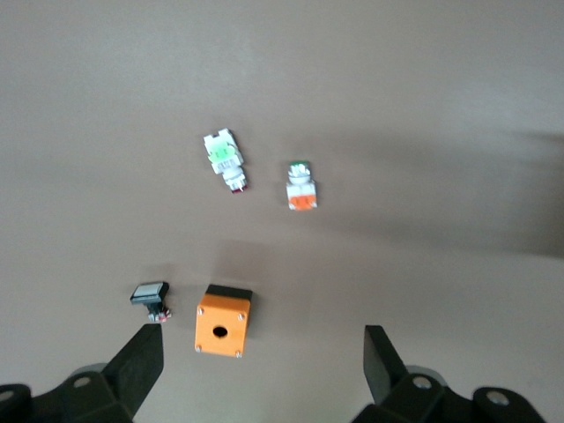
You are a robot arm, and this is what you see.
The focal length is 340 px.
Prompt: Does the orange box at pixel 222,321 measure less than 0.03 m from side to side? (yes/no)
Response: No.

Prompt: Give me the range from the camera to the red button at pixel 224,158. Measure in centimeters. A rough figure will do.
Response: 45 cm.

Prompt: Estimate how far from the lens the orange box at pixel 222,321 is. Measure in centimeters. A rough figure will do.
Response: 48 cm.

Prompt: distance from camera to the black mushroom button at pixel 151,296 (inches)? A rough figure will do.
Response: 20 in.

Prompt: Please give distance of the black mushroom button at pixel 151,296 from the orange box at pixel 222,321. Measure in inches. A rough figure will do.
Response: 5 in.

